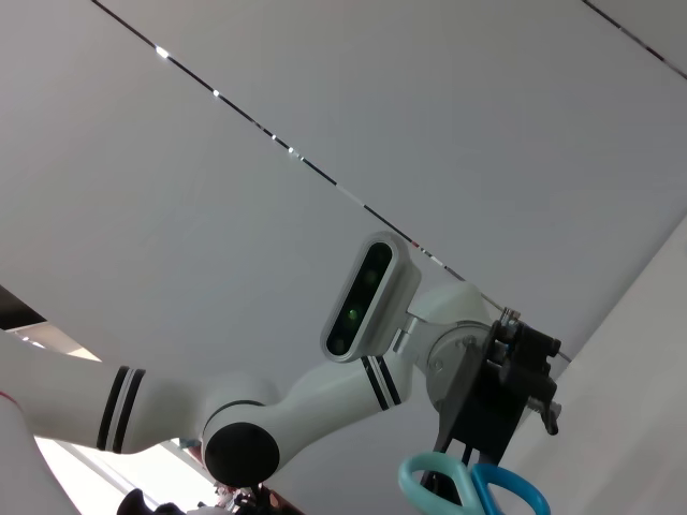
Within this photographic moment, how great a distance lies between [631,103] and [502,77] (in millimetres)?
179

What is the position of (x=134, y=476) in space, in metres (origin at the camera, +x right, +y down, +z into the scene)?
(-1.060, 1.071, 3.222)

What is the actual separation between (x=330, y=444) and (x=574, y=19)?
684mm

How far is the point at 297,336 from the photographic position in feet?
3.113

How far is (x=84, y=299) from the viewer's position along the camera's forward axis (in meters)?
0.953

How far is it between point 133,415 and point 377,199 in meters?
0.457

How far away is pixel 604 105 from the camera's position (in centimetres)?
90.1

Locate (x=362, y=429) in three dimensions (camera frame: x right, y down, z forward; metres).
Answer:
(0.017, 0.247, 0.943)

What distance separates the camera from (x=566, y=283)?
36.71 inches

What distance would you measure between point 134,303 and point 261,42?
41.6 centimetres

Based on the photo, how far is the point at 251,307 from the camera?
0.947 metres

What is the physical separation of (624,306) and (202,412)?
57.6 centimetres

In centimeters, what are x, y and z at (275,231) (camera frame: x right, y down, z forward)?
(-10.9, -4.0, 93.8)

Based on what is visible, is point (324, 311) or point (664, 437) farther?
point (324, 311)

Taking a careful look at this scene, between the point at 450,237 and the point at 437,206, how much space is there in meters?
0.048

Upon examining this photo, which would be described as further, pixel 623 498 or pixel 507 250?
pixel 507 250

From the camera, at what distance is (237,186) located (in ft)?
3.070

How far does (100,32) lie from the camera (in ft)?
3.015

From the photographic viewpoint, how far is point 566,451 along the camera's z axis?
0.751m

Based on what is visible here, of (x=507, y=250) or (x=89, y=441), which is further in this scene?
(x=507, y=250)

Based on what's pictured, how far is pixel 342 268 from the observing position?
3.082ft
